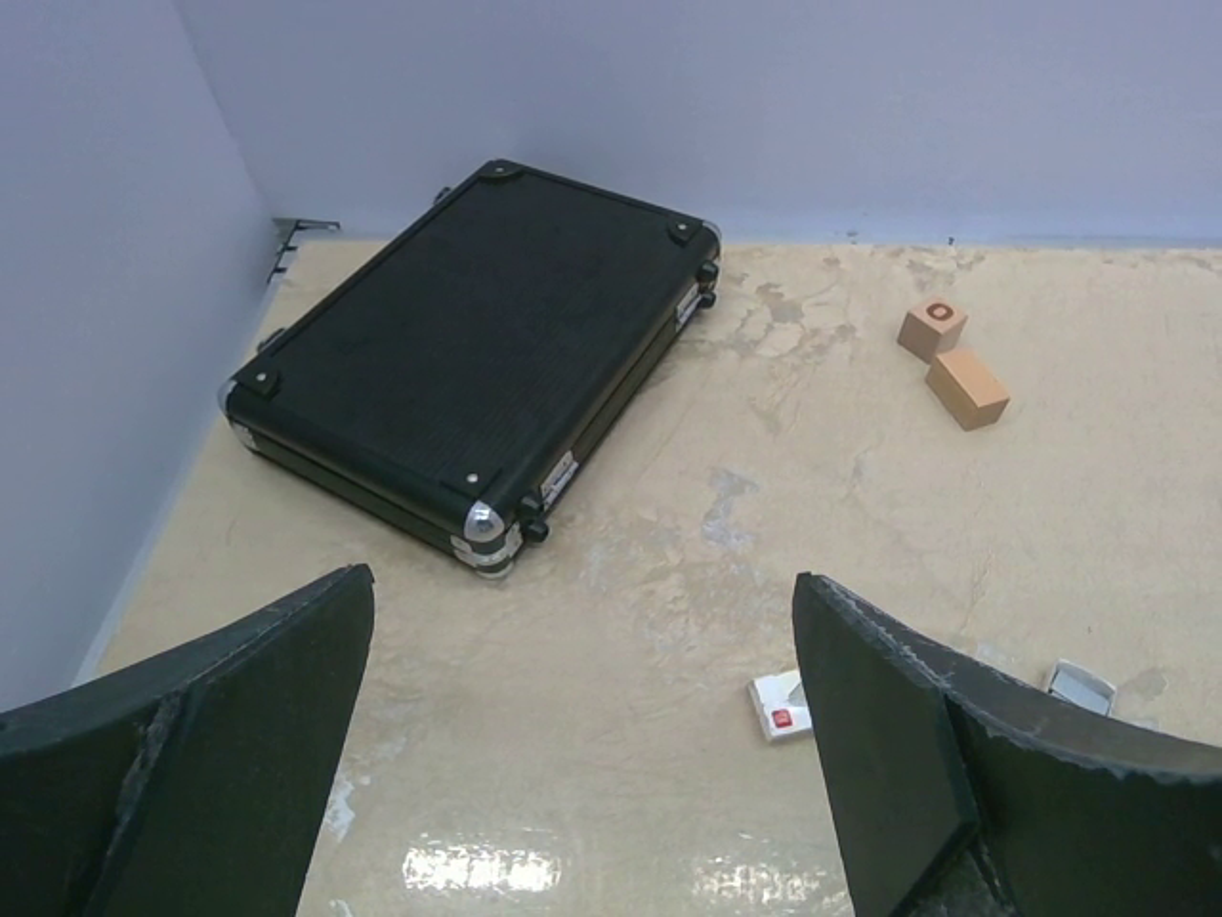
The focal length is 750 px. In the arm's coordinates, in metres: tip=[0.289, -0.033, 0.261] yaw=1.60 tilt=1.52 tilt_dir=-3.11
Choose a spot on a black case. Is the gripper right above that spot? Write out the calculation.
Black case: at (447, 390)
Spot straight below the gripper: (618, 855)
Error right in the picture ≈ -0.096 m
Error up in the picture ≈ 0.234 m
Picture right, in the arm's axes = (cos(yaw), sin(yaw)) = (cos(1.60), sin(1.60)) = (-0.029, 1.000)
Picture up, in the arm's axes = (-sin(yaw), cos(yaw)) = (-1.000, -0.029)
Move = error right × picture right + error up × picture up = -0.096 × (-0.029, 1.000) + 0.234 × (-1.000, -0.029) = (-0.231, -0.103) m
Target = tip + move = (0.289, -0.033) + (-0.231, -0.103) = (0.058, -0.136) m
Length of the move = √((-0.231)² + (-0.103)²) = 0.253 m
Lined up (within 0.02 m)? 0.253 ≥ 0.02, so no
